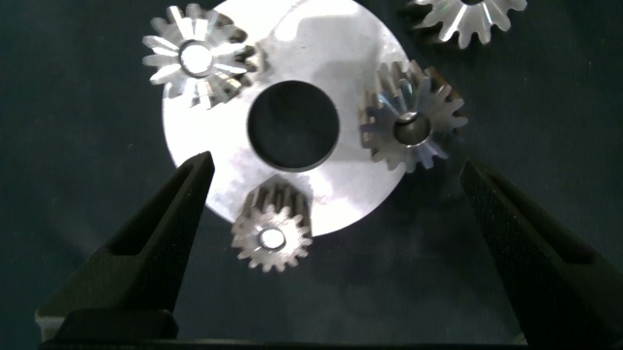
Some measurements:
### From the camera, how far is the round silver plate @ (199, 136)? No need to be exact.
about 7 in

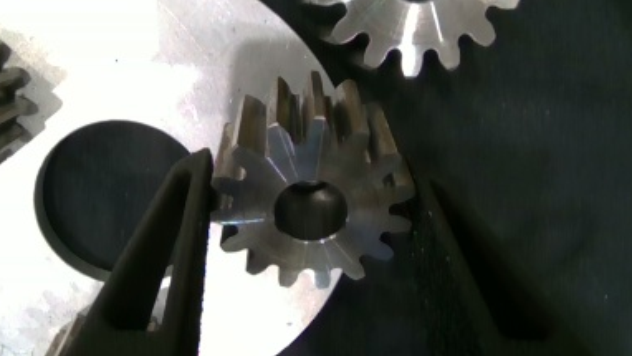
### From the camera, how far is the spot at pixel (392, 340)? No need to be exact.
about 7 in

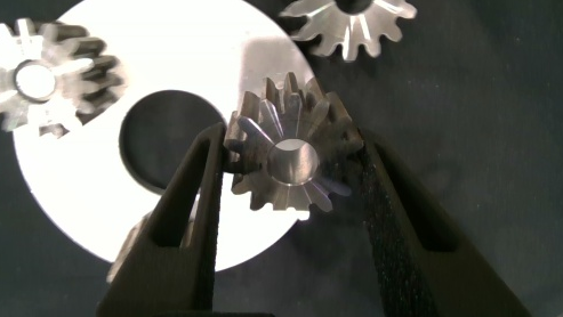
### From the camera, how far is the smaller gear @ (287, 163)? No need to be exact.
about 4 in

